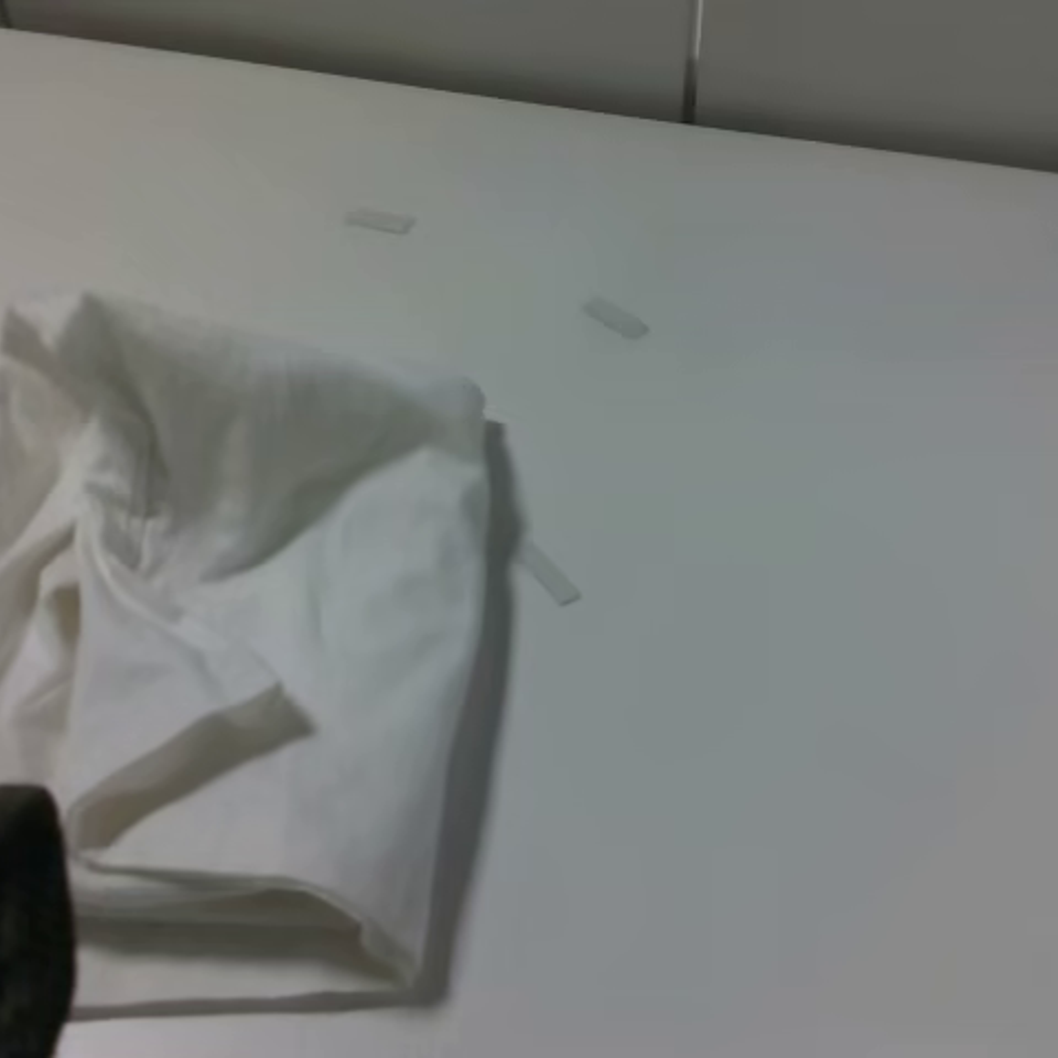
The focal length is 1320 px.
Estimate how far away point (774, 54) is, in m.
0.66
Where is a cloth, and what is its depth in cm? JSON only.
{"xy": [197, 616], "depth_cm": 43.3}
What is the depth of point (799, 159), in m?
0.65
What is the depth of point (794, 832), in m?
0.40
